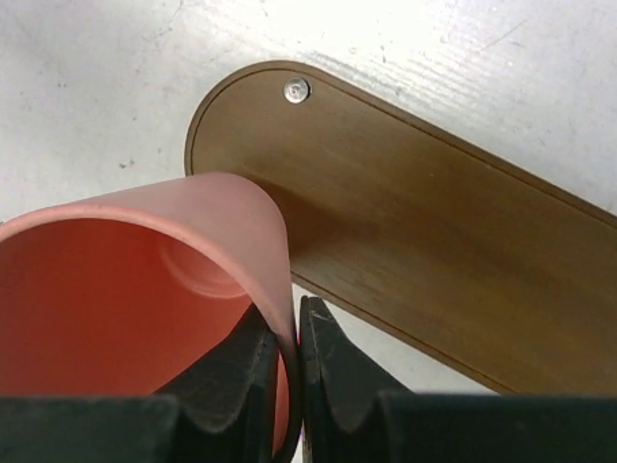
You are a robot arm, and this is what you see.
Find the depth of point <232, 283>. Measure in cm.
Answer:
23.4 cm.
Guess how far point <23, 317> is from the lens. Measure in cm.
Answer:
14.1 cm.
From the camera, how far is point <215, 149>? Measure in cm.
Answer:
27.1 cm.
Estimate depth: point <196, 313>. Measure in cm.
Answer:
21.8 cm.
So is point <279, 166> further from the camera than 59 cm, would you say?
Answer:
No.
